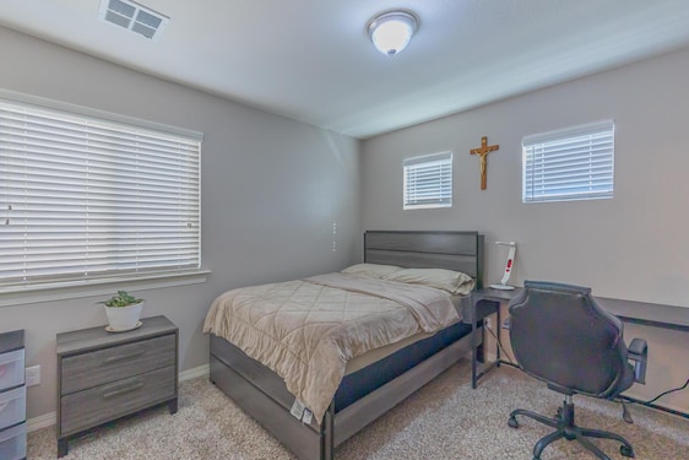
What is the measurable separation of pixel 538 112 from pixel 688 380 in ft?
7.41

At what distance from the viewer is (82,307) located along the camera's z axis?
2112 mm

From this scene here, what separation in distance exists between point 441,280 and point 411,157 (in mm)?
1604

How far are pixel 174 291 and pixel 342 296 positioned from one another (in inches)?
56.1

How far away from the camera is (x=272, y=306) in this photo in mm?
2146

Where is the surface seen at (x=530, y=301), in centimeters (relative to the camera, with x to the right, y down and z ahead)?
(105, 41, 180)

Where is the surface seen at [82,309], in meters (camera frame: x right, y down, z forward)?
(-1.86, 0.57, 2.11)

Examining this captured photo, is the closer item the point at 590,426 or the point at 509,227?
the point at 590,426

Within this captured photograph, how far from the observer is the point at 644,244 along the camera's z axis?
2.37 m

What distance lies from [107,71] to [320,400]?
2.69 meters

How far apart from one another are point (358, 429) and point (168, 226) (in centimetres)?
211

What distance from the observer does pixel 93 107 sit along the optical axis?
218 cm

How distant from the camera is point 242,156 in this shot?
302 cm

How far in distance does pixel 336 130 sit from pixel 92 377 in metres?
3.32

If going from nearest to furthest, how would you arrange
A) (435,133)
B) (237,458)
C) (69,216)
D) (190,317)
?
(237,458), (69,216), (190,317), (435,133)

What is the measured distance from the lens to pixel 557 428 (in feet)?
6.34

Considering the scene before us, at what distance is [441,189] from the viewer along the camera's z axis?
3.52 m

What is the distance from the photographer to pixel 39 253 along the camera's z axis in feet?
6.41

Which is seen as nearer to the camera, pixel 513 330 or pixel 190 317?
pixel 513 330

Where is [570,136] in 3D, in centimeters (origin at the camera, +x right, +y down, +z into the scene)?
(187, -77, 269)

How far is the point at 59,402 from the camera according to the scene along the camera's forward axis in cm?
169

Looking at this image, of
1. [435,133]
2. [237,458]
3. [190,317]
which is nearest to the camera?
[237,458]

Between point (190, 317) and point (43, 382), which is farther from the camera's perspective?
point (190, 317)
